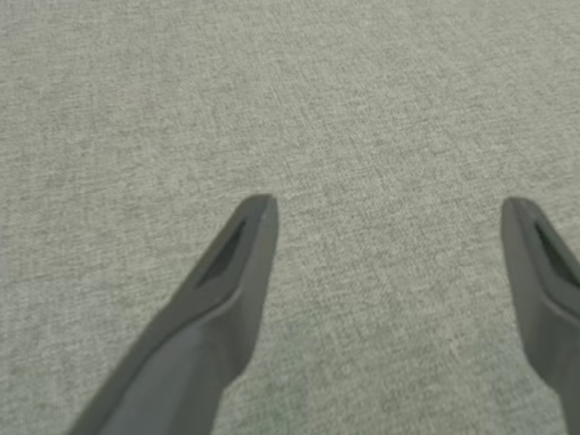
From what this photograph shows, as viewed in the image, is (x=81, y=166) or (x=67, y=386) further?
(x=81, y=166)

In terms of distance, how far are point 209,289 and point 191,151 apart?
9.2 cm

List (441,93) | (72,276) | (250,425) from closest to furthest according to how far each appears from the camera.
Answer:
1. (250,425)
2. (72,276)
3. (441,93)

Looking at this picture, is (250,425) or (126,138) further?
(126,138)

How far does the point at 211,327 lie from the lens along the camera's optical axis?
79 millimetres

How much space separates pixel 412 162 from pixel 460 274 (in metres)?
0.04

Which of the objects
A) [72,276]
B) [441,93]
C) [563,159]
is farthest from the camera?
[441,93]

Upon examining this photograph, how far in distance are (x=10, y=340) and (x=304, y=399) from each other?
2.59 inches

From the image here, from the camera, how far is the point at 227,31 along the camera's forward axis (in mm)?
214

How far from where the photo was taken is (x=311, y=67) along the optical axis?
0.20m

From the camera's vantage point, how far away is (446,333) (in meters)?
0.13

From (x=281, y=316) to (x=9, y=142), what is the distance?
100mm

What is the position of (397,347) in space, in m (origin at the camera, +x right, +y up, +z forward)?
(0.025, -0.030, 0.128)

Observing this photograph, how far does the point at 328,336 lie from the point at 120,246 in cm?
5.7

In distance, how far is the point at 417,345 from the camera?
128mm

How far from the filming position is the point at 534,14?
225 mm

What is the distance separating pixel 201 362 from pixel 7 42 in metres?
0.18

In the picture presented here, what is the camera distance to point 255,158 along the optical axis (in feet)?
0.55

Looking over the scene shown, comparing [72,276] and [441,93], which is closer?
[72,276]

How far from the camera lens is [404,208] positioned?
0.502 ft

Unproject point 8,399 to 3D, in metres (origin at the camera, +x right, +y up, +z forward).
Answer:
(-0.057, -0.037, 0.124)

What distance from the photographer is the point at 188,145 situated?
171 millimetres

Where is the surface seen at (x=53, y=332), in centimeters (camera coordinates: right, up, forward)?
(-5.2, -2.5, 13.3)
